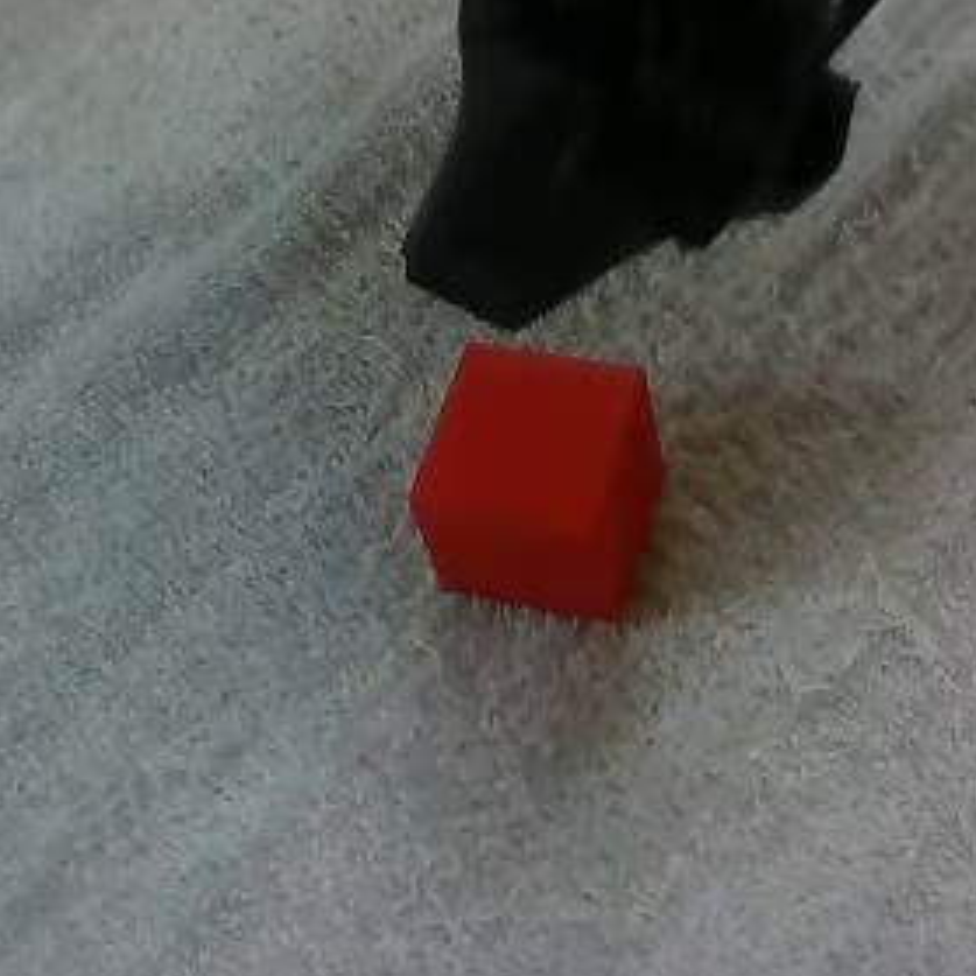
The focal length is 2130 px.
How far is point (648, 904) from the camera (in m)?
0.409
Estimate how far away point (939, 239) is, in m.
0.472
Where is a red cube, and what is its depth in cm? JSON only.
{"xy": [536, 481], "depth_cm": 41.2}
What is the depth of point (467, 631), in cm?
44.5
